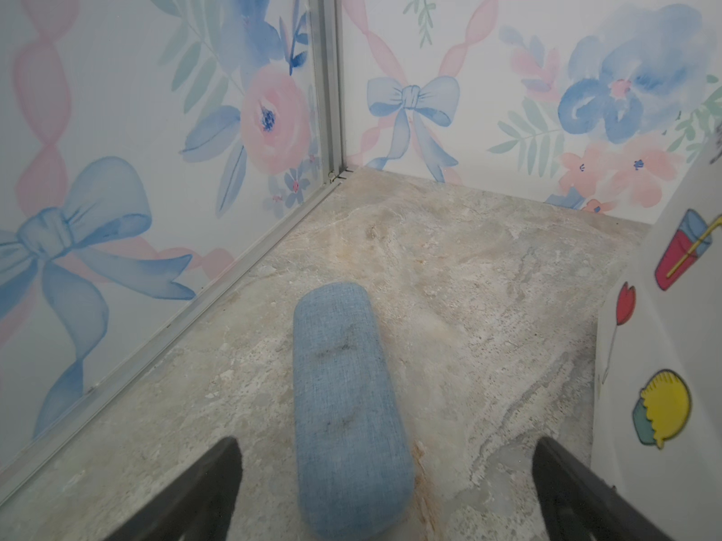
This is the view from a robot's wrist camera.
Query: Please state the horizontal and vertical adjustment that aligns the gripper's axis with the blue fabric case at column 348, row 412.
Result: 2.3 cm left, then 4.7 cm down
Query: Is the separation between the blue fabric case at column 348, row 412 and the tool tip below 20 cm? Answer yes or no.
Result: Yes
